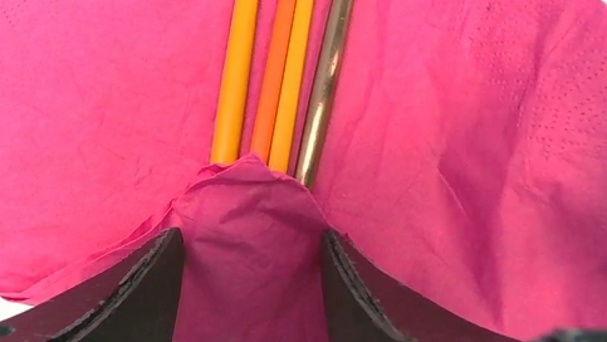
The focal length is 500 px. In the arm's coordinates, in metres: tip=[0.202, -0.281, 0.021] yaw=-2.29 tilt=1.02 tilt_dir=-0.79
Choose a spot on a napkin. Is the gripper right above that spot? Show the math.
Napkin: at (497, 167)
Spot straight below the gripper: (253, 239)
Error right in the picture ~ 0.080 m
Error up in the picture ~ 0.024 m
Picture right, in the arm's axes = (cos(yaw), sin(yaw)) = (cos(-2.29), sin(-2.29)) = (-0.659, -0.752)
Picture up, in the arm's axes = (-sin(yaw), cos(yaw)) = (0.752, -0.659)
Move = error right * picture right + error up * picture up = 0.080 * (-0.659, -0.752) + 0.024 * (0.752, -0.659) = (-0.035, -0.076) m
Target = tip + move = (0.202, -0.281) + (-0.035, -0.076) = (0.167, -0.357) m
Length of the move = sqrt((-0.035)**2 + (-0.076)**2) = 0.084 m
Lined up (within 0.02 m)? 0.084 >= 0.02, so no
